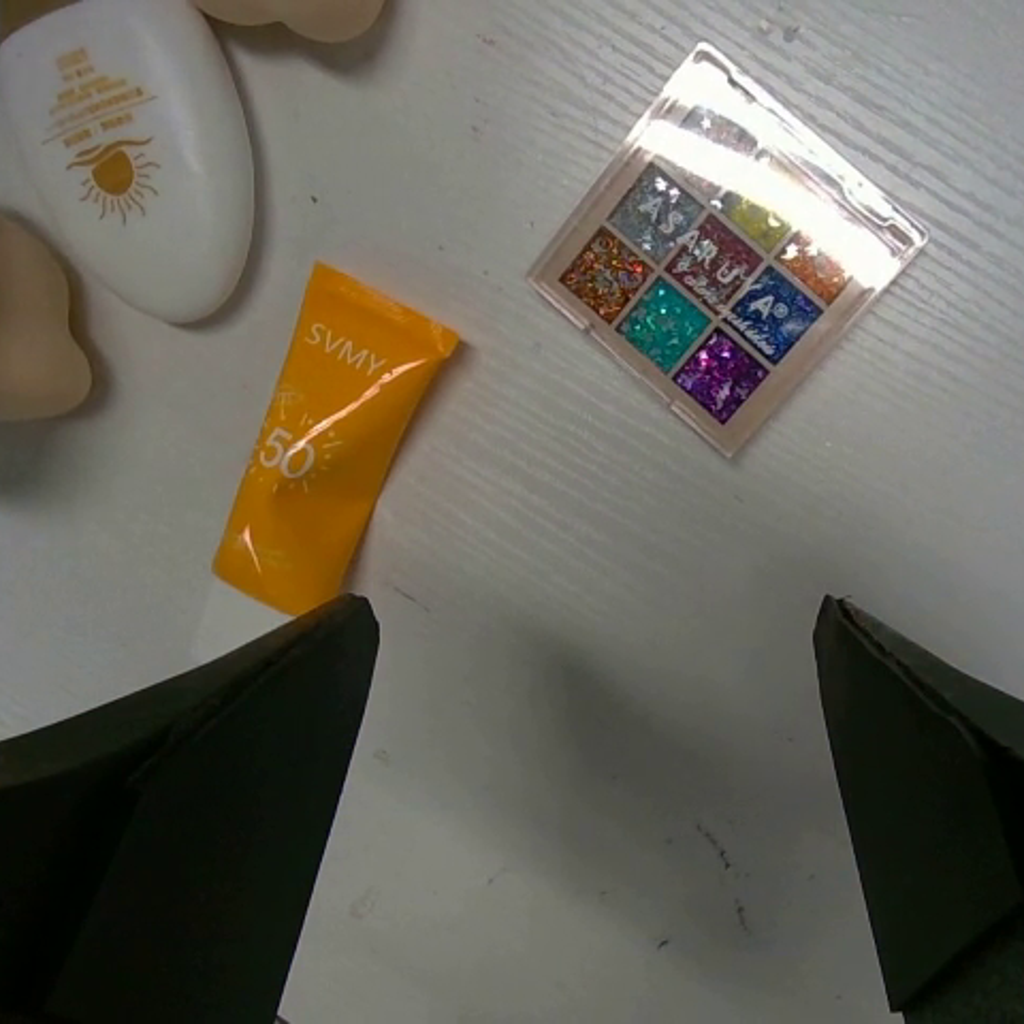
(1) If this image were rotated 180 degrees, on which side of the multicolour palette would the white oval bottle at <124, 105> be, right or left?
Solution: right
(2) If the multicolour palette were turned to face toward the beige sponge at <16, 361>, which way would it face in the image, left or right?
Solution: left
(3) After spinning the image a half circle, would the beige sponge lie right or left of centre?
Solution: right
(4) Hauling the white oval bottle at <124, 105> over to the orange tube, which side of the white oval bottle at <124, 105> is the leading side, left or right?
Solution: right
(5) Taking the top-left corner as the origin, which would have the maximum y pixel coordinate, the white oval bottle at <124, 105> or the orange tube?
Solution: the orange tube
